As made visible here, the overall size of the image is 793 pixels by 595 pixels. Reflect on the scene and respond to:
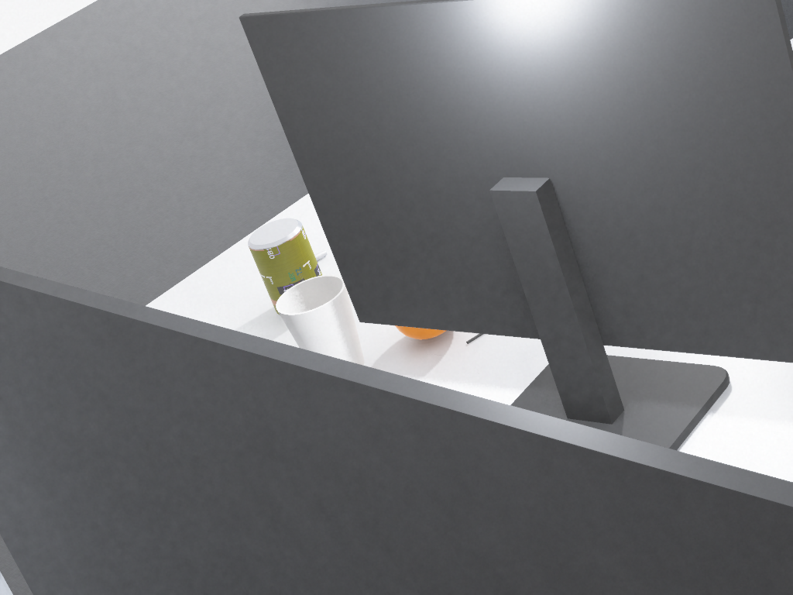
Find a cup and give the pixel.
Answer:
[322,318]

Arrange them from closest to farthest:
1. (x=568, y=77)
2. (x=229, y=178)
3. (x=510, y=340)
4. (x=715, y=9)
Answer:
1. (x=715, y=9)
2. (x=568, y=77)
3. (x=510, y=340)
4. (x=229, y=178)

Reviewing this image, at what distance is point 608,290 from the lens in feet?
5.306

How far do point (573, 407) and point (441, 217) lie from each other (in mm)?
235

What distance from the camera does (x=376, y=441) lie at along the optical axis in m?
1.324

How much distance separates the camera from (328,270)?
7.353 feet

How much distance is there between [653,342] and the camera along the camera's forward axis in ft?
5.311

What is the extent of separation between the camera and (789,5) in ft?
11.342

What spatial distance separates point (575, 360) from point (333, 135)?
13.47 inches

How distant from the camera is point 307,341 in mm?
1937

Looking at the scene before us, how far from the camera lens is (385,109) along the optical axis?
65.47 inches

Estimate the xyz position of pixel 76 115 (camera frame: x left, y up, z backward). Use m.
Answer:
(1.064, 0.606, -5.556)

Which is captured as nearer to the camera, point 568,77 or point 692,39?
point 692,39

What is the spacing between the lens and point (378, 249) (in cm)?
179.1

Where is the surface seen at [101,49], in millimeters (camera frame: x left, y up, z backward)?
(1089, 915, -6167)

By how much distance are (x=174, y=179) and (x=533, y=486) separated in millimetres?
3627

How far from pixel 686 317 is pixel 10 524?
3.391 ft

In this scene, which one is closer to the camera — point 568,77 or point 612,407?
point 568,77
